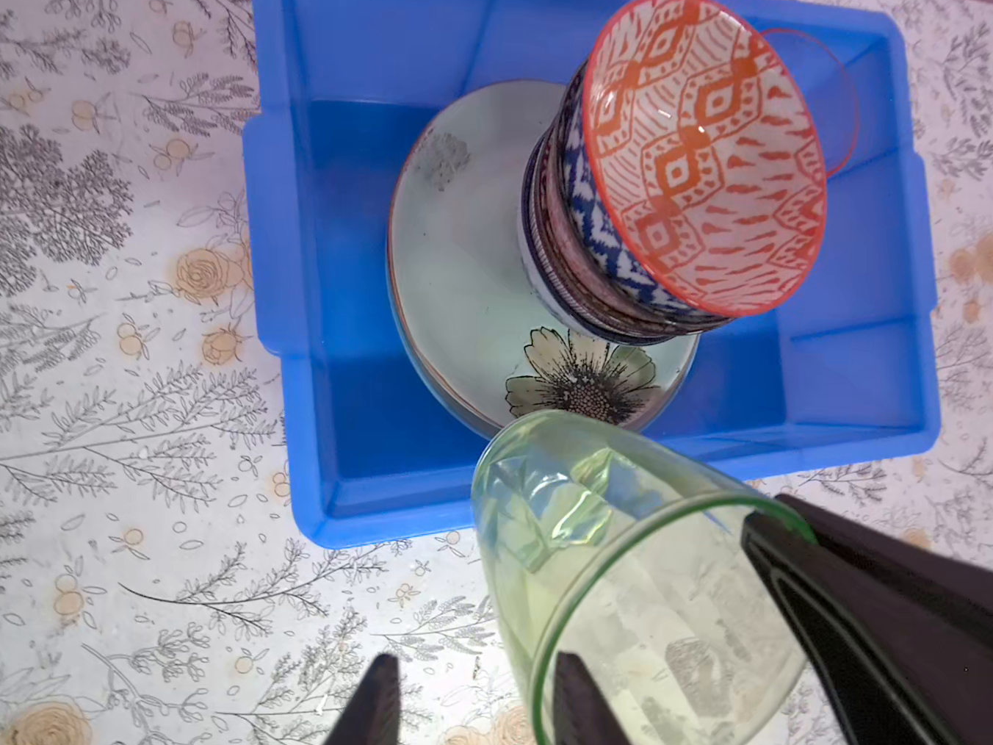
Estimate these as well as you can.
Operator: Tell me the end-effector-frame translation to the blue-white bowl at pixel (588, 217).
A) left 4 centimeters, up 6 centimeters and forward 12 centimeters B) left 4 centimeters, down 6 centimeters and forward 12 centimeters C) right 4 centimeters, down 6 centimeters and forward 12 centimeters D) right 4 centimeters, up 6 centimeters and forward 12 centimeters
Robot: D)
